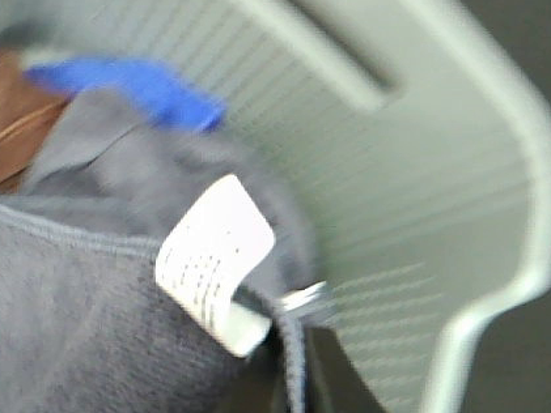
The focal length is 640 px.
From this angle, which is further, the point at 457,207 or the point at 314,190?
the point at 314,190

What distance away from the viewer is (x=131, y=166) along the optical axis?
0.315m

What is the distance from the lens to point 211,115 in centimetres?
37.4

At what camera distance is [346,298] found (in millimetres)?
375

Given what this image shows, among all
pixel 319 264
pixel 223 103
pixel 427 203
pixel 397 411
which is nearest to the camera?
pixel 397 411

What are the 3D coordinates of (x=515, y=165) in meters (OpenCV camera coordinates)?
(0.110, -0.019, 0.296)

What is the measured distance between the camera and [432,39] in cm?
28.5

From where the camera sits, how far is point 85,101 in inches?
12.24

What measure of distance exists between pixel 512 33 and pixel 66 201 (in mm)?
482

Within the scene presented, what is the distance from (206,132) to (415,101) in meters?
0.118

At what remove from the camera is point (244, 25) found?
32.0 centimetres

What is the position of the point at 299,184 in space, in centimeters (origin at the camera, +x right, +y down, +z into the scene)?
(1.5, -1.4, 40.4)

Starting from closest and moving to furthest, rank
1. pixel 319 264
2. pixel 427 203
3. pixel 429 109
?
1. pixel 429 109
2. pixel 427 203
3. pixel 319 264

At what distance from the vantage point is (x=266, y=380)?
3.75 inches

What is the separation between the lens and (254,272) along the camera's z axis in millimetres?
360

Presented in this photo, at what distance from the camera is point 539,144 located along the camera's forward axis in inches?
11.44

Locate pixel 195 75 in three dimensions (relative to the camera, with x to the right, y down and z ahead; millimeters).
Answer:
(-45, -74, 363)

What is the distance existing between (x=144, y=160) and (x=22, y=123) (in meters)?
0.056

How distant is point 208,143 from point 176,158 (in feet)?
0.099

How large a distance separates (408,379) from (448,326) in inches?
1.19

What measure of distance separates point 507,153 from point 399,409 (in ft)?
0.417

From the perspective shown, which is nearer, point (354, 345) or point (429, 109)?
point (429, 109)

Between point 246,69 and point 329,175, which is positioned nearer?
point 246,69
